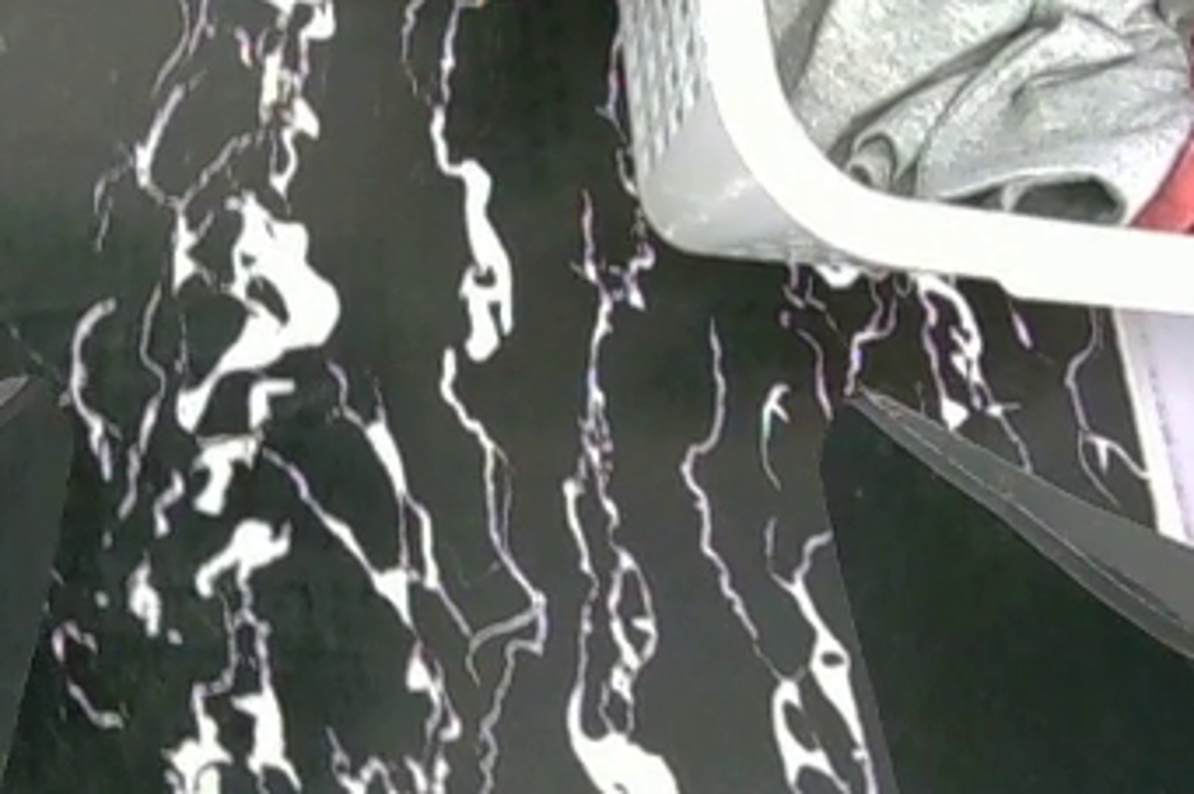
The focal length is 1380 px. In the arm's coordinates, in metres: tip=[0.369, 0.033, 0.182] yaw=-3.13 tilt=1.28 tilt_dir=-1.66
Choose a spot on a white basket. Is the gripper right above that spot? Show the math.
White basket: at (716, 194)
Spot straight below the gripper: (196, 631)
Offset right in the image ~ 0.101 m
Offset up in the image ~ 0.091 m
Image right, in the arm's axes = (cos(yaw), sin(yaw)) = (cos(-3.13), sin(-3.13)) = (-1.000, -0.012)
Image up, in the arm's axes = (-sin(yaw), cos(yaw)) = (0.012, -1.000)
Move = offset right * image right + offset up * image up = 0.101 * (-1.000, -0.012) + 0.091 * (0.012, -1.000) = (-0.100, -0.092) m
Goal = tip + move = (0.369, 0.033) + (-0.100, -0.092) = (0.269, -0.059) m
Distance to move = sqrt((-0.100)**2 + (-0.092)**2) = 0.136 m
Lined up (within 0.02 m)? 0.136 >= 0.02, so no
